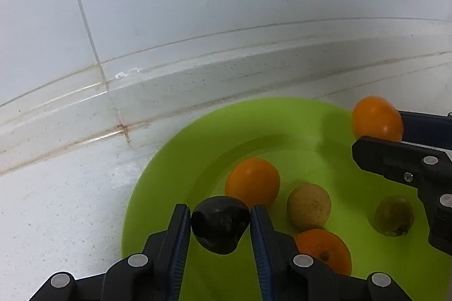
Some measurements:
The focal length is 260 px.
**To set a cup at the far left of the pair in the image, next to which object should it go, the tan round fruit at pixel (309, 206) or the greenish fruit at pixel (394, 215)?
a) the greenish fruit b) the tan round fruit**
b) the tan round fruit

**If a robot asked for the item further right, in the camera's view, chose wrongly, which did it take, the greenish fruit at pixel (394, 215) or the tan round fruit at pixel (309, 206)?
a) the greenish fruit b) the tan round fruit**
b) the tan round fruit

